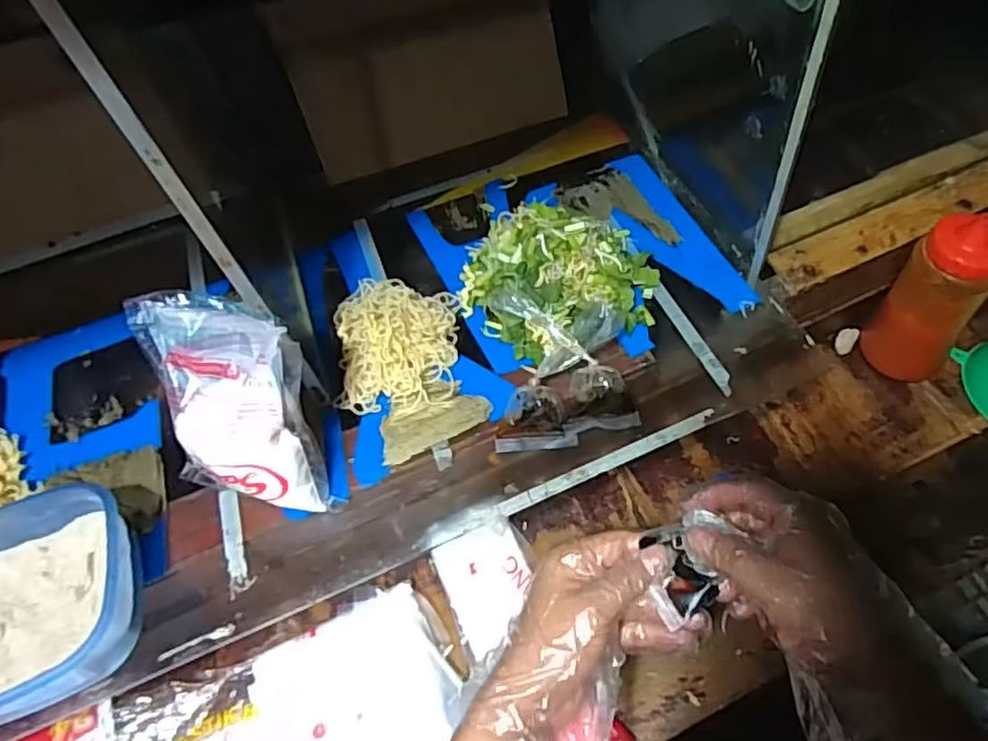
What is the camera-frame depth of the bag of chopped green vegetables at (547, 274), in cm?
55.8
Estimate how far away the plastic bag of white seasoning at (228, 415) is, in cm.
42.7
